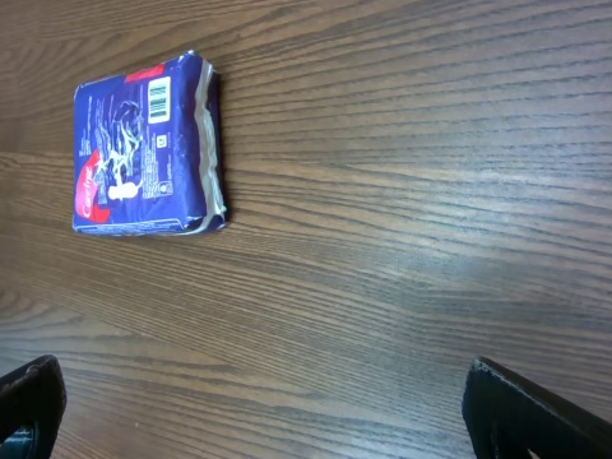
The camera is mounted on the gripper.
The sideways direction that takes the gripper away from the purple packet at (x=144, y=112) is right.
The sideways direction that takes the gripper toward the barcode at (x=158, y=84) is left.
